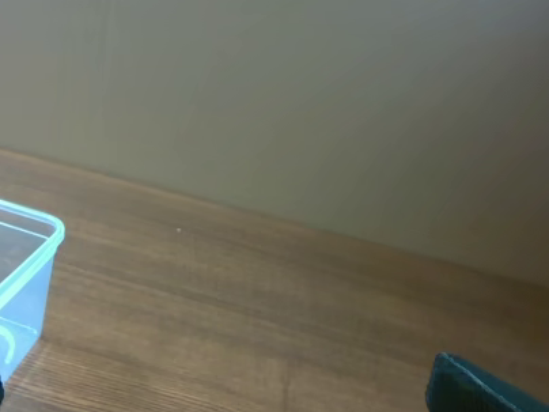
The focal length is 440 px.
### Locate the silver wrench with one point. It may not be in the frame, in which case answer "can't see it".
can't see it

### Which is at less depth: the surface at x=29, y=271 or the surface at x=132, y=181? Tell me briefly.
Looks like the surface at x=29, y=271.

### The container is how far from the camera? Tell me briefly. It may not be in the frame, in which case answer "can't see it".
Depth: 24.9 cm.

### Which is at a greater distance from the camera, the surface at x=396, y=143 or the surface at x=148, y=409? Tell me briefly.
The surface at x=396, y=143 is the more distant one.

